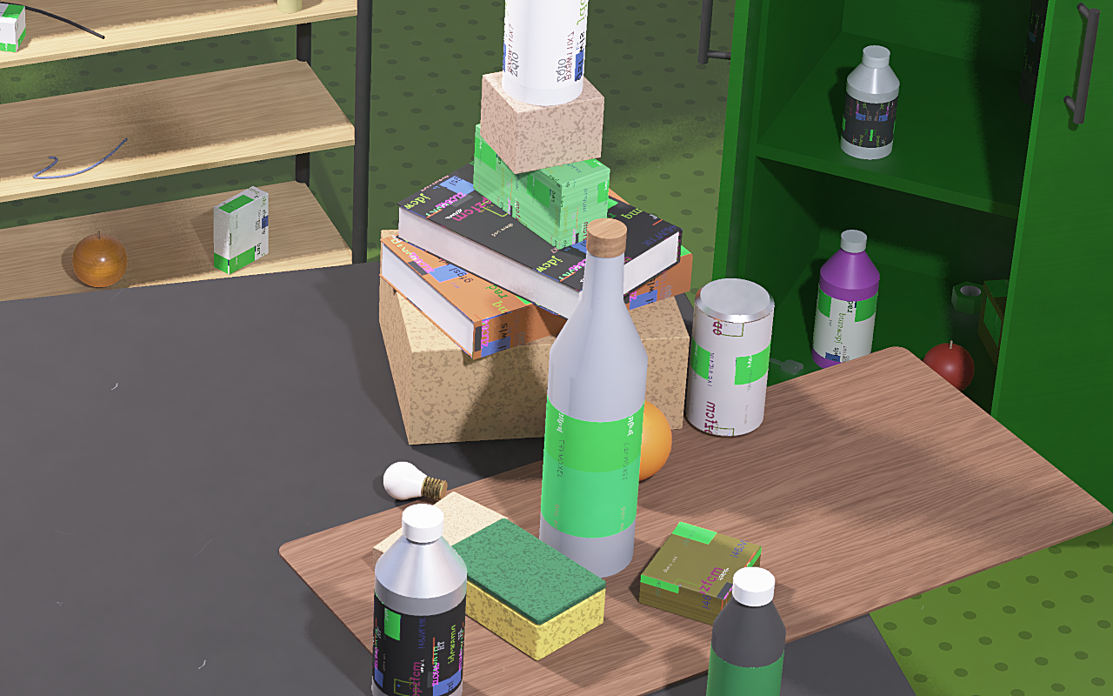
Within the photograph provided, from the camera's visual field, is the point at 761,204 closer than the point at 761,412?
No

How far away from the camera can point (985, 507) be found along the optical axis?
9.529ft

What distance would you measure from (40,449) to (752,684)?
0.68 meters

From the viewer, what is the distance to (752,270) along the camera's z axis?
4.11m

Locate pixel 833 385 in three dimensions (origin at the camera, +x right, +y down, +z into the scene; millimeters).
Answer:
(239, 33, 3046)

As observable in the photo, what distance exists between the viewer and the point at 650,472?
9.475 ft

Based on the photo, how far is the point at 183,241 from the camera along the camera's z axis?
4348 millimetres

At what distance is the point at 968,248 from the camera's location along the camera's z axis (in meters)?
4.31

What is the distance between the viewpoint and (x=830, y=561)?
283.1 centimetres

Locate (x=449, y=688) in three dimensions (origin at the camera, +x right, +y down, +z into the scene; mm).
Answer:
(-80, 254, 2637)

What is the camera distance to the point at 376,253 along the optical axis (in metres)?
4.36

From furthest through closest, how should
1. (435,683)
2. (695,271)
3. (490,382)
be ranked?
(695,271), (490,382), (435,683)

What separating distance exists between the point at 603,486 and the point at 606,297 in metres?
0.16

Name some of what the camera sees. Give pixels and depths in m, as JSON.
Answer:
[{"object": "box", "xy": [541, 127], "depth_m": 2.862}, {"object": "can", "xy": [729, 358], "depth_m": 2.923}]

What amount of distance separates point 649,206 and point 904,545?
1.68 metres

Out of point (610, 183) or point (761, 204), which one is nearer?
point (761, 204)

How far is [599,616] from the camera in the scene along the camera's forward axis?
273.8 centimetres

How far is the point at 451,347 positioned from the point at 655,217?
208 mm
